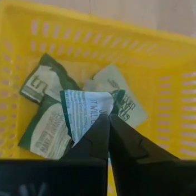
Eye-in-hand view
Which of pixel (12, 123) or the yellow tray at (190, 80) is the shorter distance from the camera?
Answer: pixel (12, 123)
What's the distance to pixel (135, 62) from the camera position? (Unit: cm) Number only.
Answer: 16.0
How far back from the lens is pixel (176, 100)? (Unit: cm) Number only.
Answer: 16.1
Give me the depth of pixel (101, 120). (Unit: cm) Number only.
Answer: 9.6
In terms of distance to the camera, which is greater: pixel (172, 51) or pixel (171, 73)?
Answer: pixel (171, 73)
